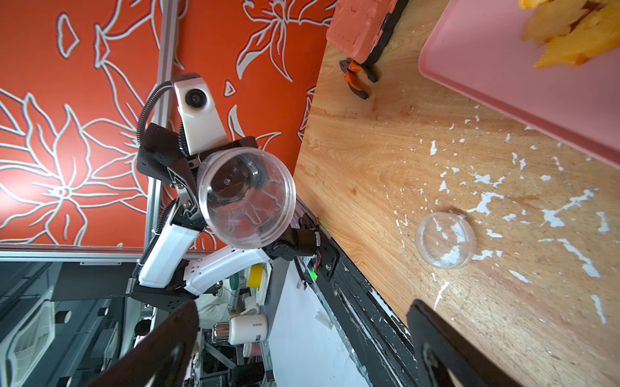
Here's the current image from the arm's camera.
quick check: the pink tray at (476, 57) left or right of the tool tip right
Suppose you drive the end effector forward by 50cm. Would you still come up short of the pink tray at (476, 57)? no
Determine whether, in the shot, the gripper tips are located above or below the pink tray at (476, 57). below
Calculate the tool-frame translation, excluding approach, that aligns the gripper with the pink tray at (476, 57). right: 21.2cm; up: 10.4cm
